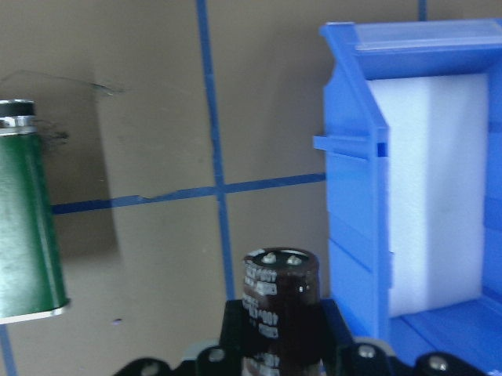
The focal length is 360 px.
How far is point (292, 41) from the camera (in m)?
0.368
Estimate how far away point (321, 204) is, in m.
0.401
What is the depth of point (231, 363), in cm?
10.7
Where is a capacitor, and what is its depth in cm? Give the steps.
Pixel: (32, 287)
Opposite edges: (34, 127), (34, 318)
Span in pixels = 318 - 127 = 191 px
Real span ≈ 16.0 cm
Depth = focal length × real span / span in pixels = 360 × 16.0 / 191 = 30.2 cm
